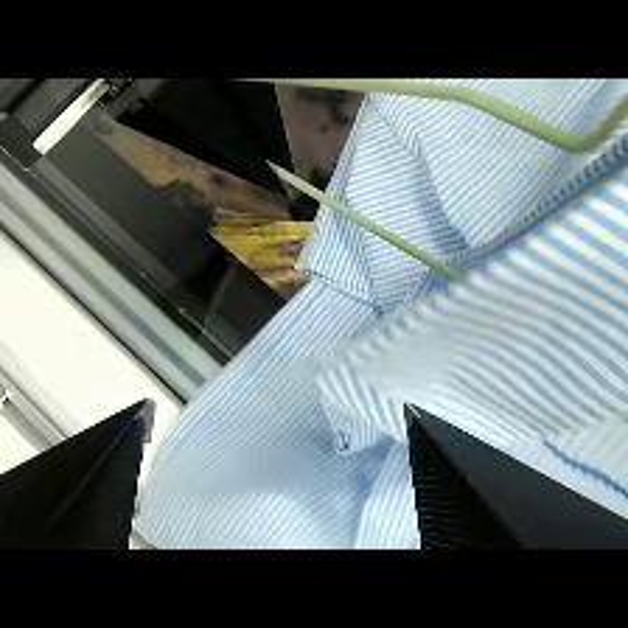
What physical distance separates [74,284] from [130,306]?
5.3 cm

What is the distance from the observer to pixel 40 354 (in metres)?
0.513

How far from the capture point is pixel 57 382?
50.7 centimetres

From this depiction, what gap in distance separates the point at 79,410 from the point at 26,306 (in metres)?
0.097

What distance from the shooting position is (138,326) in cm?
49.3

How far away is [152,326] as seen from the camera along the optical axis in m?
0.490

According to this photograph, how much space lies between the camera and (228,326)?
0.478 metres

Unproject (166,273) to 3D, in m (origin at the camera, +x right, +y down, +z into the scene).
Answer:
(-0.081, -0.058, 0.494)

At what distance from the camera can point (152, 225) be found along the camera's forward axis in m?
0.498

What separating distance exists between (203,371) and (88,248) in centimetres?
13.7

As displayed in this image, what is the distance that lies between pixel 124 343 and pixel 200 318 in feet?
0.211

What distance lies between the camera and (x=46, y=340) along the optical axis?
51.2cm

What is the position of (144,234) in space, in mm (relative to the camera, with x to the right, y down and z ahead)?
(-99, -89, 500)

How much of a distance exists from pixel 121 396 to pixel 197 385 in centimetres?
6.1

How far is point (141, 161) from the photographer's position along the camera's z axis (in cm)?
50.0

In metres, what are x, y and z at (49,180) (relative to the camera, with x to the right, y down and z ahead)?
(-0.181, -0.137, 0.523)

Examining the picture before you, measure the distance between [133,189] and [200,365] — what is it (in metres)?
0.150

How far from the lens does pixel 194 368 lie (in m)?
0.481
